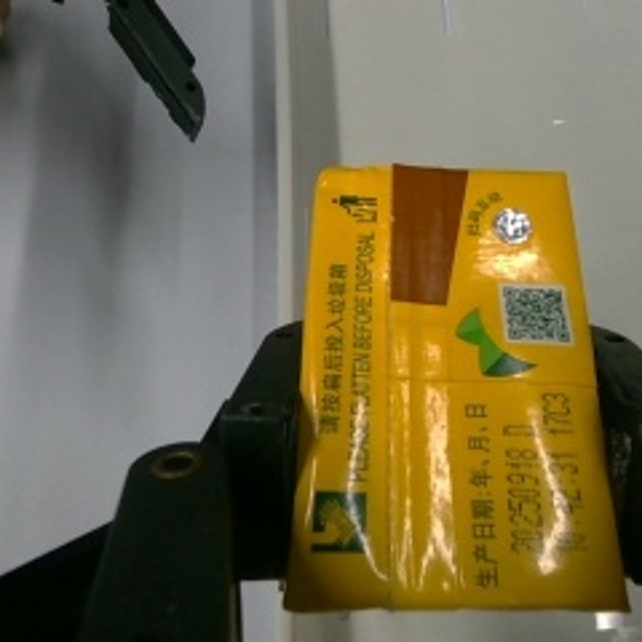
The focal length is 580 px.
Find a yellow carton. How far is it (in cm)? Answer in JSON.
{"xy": [453, 512], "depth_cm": 7.6}
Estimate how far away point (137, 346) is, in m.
0.225
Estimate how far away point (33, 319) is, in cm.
22.7
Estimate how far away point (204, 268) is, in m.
0.234
